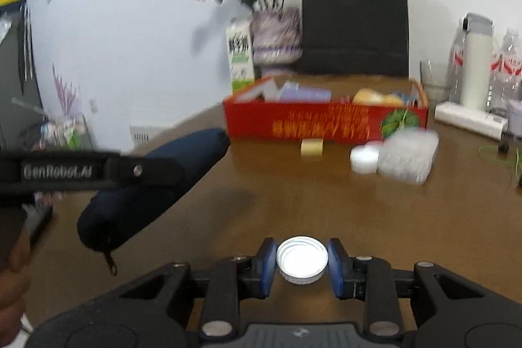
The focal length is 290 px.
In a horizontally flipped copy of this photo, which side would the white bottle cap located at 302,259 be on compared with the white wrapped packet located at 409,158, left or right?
right

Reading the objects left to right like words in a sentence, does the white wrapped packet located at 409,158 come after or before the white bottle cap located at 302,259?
after

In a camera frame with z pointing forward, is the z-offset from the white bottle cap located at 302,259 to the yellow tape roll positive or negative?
positive

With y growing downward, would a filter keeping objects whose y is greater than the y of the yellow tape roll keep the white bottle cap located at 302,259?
yes

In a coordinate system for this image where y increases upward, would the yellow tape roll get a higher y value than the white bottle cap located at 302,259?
yes

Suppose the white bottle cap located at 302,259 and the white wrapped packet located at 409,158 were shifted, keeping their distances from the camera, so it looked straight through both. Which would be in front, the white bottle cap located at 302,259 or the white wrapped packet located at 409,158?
the white bottle cap

